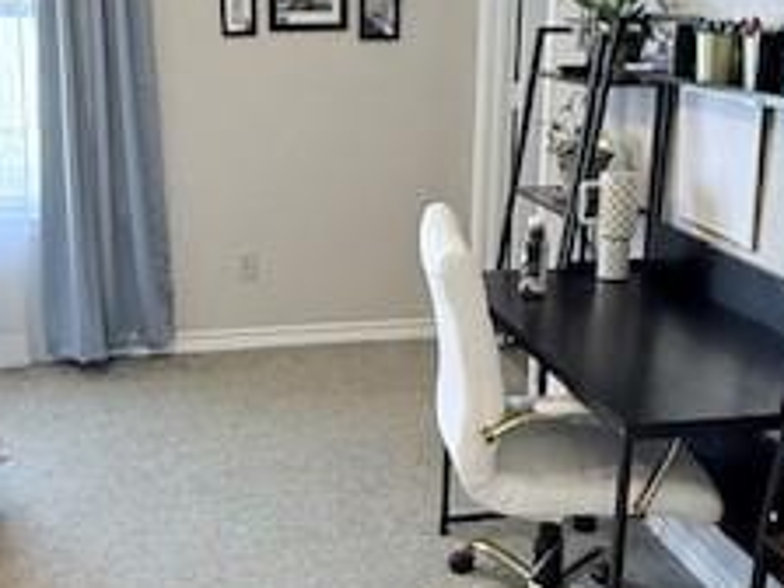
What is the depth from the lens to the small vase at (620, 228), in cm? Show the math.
Edge pixels: (619, 160), (611, 282)
Real span across the line of sight ≈ 32.8 cm
Apparent span = sqrt((619 - 611)^2 + (282 - 160)^2) = 122 px
Focal length ≈ 1120 px
Distance from the camera = focal length * real span / apparent span = 1120 * 32.8 / 122 = 301.1 cm
